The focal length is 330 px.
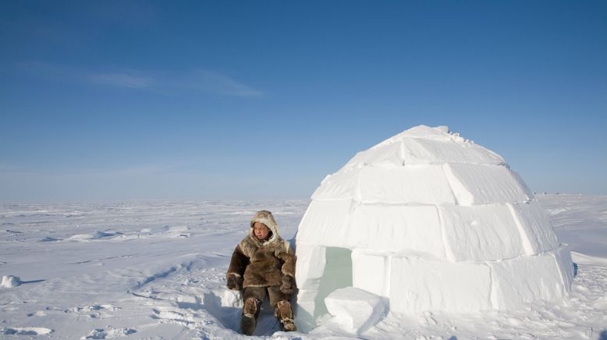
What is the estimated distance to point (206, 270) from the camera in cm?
648

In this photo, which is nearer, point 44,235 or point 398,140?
point 398,140

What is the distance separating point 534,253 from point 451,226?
1.25 meters

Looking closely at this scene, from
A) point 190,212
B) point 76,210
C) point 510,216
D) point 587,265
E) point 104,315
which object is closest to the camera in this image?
point 104,315

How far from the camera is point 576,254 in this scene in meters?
7.66

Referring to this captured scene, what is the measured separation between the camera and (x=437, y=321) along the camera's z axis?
3.55 m

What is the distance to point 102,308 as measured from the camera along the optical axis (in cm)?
386

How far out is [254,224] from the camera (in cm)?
501

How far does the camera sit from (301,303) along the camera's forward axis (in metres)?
4.72

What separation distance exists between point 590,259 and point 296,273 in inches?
264

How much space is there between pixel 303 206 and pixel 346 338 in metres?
41.8

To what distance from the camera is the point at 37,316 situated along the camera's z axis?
3576 millimetres

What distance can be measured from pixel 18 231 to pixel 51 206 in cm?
4393

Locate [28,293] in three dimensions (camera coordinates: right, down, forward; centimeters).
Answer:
(-360, 162, 437)

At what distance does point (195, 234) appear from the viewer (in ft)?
54.3

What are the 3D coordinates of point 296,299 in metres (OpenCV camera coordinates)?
(-0.10, 1.85, 4.79)

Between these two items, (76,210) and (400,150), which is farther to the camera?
(76,210)

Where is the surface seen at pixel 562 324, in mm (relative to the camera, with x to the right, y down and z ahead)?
(2747, 1640, 3531)

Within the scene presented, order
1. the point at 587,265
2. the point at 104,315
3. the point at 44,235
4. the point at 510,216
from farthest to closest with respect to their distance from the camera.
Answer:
the point at 44,235 > the point at 587,265 > the point at 510,216 > the point at 104,315

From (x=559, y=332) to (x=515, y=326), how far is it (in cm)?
39

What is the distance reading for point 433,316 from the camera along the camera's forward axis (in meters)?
3.65

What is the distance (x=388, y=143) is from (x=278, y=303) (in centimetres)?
291

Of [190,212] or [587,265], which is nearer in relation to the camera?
[587,265]
